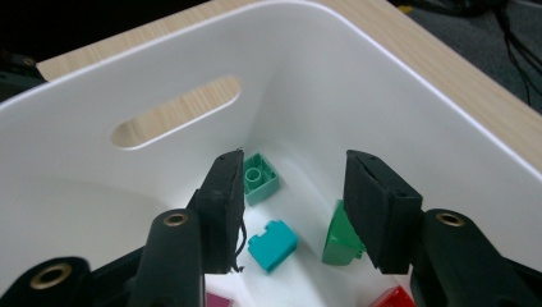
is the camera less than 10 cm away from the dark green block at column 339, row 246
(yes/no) No
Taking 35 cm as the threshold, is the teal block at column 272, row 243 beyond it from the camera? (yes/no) No
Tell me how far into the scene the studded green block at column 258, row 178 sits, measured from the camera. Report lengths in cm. Maybe 22.6 cm.
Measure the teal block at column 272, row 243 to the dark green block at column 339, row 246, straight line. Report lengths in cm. approx 4.6 cm
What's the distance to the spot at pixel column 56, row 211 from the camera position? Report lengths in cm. I'd say 14.9 cm.
